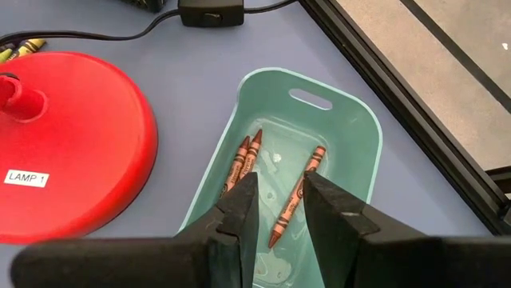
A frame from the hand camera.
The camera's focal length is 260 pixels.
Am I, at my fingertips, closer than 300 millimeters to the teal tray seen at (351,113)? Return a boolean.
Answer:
True
